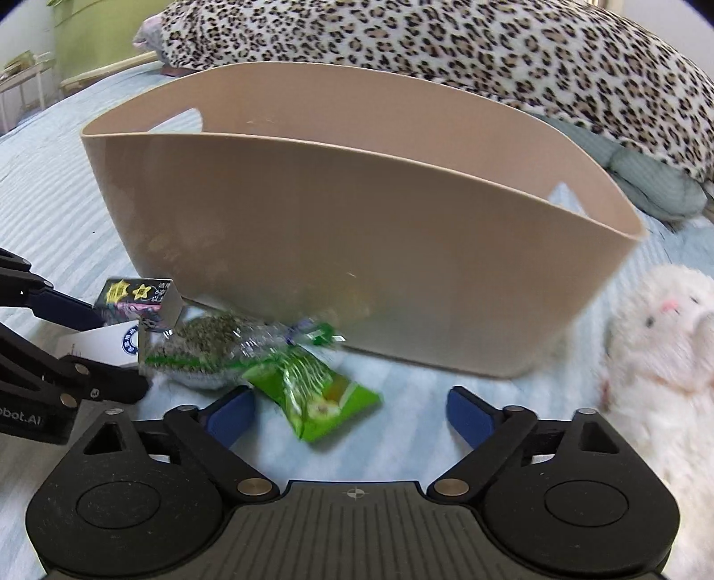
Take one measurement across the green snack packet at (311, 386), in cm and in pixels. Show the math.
Actual span ~ 4.1 cm
Opposite edges: (280, 352), (343, 421)
Span in pixels = sqrt((343 - 280)**2 + (421 - 352)**2) = 93 px
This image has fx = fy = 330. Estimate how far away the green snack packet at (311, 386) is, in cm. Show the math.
Distance = focal length * actual span / span in pixels = 330 * 4.1 / 93 = 14.5 cm
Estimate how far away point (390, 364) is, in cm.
17.4
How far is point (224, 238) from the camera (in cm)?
12.9
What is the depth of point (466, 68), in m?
0.41
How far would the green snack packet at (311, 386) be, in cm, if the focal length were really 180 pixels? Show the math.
Distance = focal length * actual span / span in pixels = 180 * 4.1 / 93 = 7.9 cm
